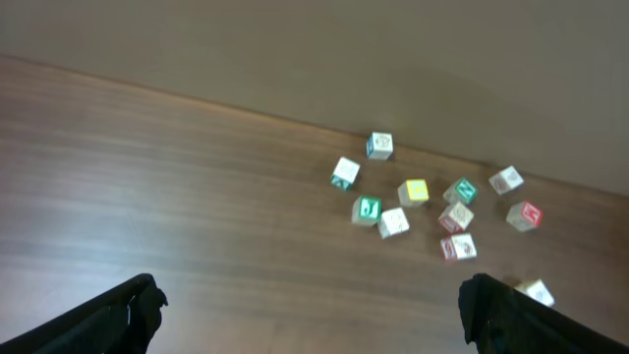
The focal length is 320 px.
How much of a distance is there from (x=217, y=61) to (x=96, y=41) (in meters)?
0.160

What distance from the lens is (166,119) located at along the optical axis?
1.509 feet

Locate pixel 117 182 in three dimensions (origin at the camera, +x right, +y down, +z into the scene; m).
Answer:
(-0.256, 0.006, 0.411)

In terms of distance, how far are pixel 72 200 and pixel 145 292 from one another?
39.6cm

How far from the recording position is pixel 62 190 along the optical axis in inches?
15.52

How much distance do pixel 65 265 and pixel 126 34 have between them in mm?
285

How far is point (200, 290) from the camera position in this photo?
1.241ft

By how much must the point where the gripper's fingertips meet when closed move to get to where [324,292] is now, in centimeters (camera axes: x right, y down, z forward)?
(1.3, 11.2, 30.9)

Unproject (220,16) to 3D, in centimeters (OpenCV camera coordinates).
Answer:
(-10.4, -17.8, 34.9)

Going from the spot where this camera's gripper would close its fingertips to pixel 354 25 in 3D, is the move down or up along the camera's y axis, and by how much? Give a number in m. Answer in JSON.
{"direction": "up", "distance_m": 0.194}

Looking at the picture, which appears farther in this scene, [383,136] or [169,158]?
[383,136]

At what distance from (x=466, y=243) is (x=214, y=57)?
41.4 centimetres

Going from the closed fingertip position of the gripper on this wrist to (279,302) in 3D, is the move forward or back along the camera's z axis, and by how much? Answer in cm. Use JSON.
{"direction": "forward", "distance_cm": 29.4}

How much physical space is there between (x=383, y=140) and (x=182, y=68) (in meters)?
0.302

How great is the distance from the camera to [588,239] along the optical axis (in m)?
0.515

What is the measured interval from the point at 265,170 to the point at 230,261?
13.3cm

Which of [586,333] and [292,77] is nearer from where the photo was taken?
[586,333]

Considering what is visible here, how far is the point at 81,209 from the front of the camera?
0.389m

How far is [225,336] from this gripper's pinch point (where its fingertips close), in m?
0.323

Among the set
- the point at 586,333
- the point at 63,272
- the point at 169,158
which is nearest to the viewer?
the point at 586,333

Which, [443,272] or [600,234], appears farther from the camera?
[600,234]

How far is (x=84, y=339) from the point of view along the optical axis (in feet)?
0.216

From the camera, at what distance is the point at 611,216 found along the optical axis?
1.783 feet

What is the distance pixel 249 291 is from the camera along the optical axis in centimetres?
38.8

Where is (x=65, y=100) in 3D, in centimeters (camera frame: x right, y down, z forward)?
(-35.1, -10.8, 44.3)

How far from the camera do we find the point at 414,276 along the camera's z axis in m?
0.434

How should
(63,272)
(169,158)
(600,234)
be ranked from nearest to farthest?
1. (63,272)
2. (169,158)
3. (600,234)
